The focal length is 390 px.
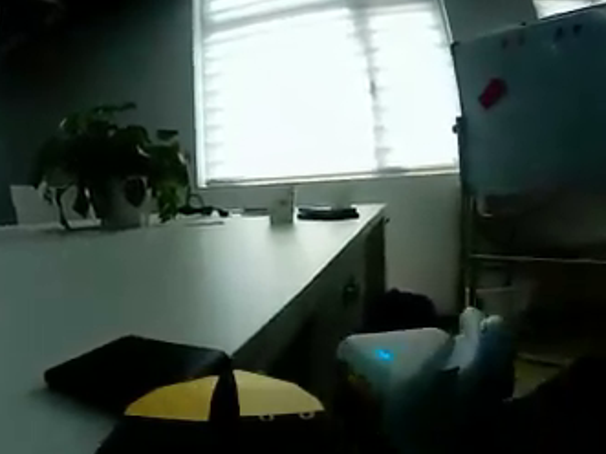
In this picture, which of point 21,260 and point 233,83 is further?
point 233,83

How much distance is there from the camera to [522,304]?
1.593 metres

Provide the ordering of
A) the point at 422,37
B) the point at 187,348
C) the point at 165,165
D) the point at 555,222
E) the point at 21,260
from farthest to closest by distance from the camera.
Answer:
the point at 422,37 > the point at 555,222 > the point at 165,165 > the point at 21,260 > the point at 187,348

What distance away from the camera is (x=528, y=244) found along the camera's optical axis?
1544 millimetres

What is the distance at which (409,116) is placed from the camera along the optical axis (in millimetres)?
2180

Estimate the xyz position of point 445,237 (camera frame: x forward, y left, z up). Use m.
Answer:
(2.121, -0.822, -0.071)

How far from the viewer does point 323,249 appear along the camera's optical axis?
0.468 metres

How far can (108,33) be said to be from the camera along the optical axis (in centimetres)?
263.9

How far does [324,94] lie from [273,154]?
500mm

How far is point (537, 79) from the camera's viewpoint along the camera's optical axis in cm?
110.2

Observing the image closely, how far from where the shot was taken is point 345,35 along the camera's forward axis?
2.235 m

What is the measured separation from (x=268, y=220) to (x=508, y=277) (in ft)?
4.111

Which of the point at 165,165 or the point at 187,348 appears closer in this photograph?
the point at 187,348

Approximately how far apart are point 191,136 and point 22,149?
194.0 centimetres

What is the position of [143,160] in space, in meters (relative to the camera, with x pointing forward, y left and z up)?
(0.840, 0.368, 0.154)

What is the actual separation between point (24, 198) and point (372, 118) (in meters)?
1.898

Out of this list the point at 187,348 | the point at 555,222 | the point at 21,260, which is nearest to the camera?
the point at 187,348

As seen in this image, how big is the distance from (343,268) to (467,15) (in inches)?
90.67

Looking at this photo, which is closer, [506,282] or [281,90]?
[506,282]

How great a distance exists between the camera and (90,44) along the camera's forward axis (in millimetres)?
2693

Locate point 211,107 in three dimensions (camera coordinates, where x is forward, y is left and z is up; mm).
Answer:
(2505, 611, 818)

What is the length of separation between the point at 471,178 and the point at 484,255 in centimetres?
37.5

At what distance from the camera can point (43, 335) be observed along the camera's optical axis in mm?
164
